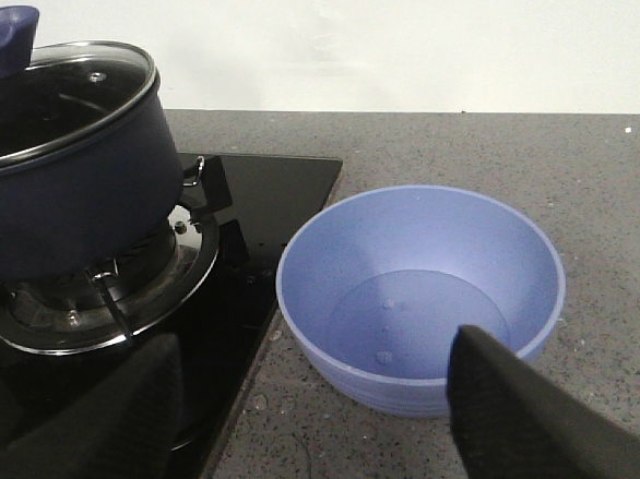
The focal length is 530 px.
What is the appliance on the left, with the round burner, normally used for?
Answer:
It is normally used for heating and cooking food.
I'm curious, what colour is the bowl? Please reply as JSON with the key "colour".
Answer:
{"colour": "light blue"}
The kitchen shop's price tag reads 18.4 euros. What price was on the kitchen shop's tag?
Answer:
The price on the tag was 18.4 euros.
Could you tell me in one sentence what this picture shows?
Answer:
An empty bowl sits on a speckled countertop beside a stove with a lidded pot on its burner, and two dark, blurry gripper fingers reach in from the bottom edge.
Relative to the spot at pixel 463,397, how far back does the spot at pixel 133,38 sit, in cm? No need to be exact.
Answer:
49 cm
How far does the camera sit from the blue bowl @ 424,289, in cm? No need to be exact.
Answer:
35 cm
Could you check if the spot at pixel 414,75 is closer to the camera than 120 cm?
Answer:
yes
